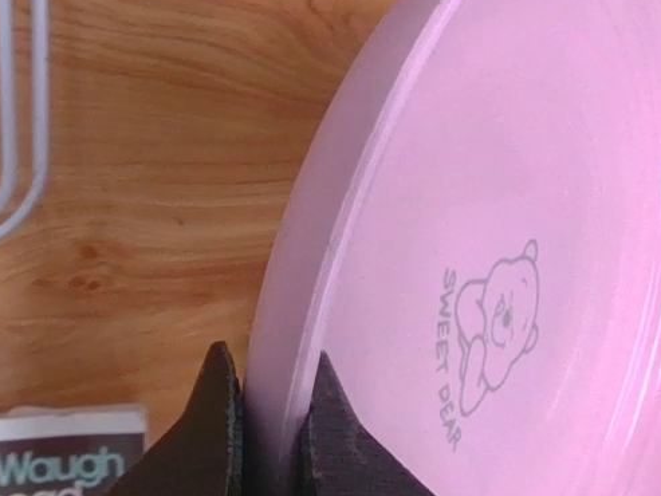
* **camera depth of pixel (x=94, y=228):** 296 mm.
* **depth at pixel (x=102, y=209):** 298 mm.
* **pixel (x=423, y=19) camera distance:** 114 mm.
* **dist pixel (x=626, y=317) to pixel (x=70, y=397):** 178 mm.
* **pixel (x=338, y=161) depth value:** 110 mm.
